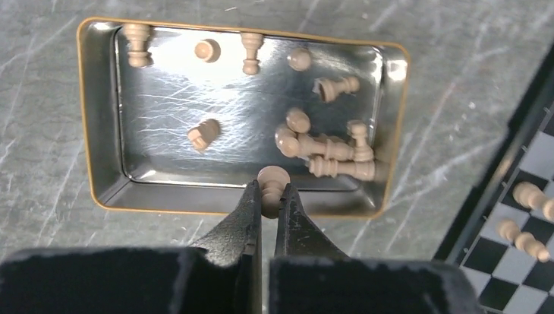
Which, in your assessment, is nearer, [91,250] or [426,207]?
[91,250]

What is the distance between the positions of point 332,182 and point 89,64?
0.185 metres

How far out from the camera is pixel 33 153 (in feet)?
0.822

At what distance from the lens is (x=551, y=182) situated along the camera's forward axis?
0.254 meters

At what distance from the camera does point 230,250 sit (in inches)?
3.02

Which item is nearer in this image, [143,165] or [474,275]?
[143,165]

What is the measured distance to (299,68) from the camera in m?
0.215

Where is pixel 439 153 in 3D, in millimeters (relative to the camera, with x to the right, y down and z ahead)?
(132, -2, 261)

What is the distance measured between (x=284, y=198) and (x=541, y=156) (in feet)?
0.792

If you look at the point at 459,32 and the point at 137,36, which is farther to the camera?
the point at 459,32

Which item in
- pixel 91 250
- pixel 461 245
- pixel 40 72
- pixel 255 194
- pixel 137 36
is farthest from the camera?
pixel 461 245

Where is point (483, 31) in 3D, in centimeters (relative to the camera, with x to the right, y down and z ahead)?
(15.3, -9.3, 23.4)

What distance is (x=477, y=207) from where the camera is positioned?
0.854ft

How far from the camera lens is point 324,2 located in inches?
8.88

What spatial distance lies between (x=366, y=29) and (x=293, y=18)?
53mm

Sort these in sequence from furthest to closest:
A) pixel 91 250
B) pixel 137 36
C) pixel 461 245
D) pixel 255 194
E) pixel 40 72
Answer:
pixel 461 245
pixel 40 72
pixel 137 36
pixel 255 194
pixel 91 250

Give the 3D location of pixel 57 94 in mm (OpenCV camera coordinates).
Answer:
(-157, -45, 238)

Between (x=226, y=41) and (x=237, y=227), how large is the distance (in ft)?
0.561

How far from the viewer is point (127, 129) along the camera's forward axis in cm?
24.4

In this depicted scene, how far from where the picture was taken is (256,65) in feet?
0.730

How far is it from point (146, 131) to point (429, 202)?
23.5 centimetres

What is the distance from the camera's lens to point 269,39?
230mm

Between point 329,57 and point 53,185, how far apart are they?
23.2 cm
